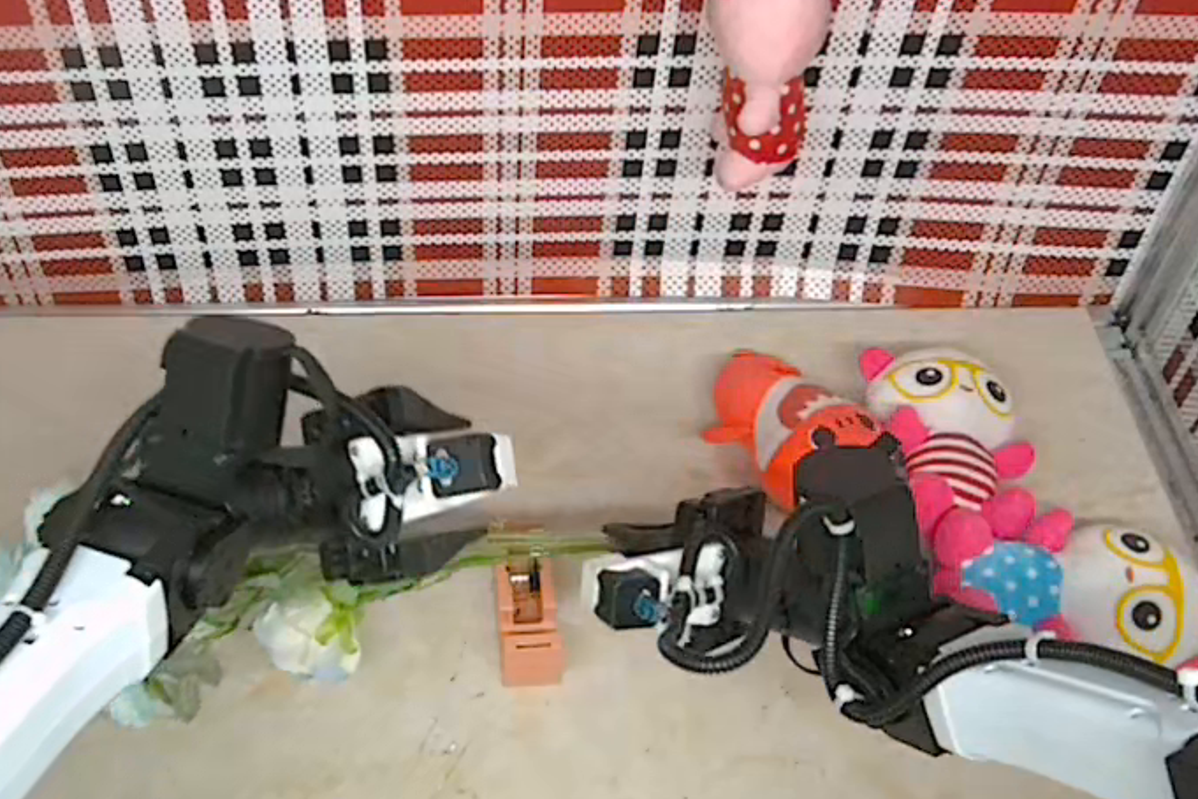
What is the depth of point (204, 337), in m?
0.641
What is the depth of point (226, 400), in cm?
62.7
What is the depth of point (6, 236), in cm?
121.1
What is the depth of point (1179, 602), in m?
0.941
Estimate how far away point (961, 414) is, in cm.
106.9
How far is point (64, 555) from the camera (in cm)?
56.4
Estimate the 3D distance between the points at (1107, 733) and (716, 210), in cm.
75.1
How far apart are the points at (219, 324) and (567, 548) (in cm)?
31.5
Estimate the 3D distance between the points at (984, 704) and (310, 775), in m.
0.497
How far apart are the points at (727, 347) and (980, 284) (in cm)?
26.0
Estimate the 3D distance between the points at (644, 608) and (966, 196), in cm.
65.1
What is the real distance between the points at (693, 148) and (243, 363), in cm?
65.1
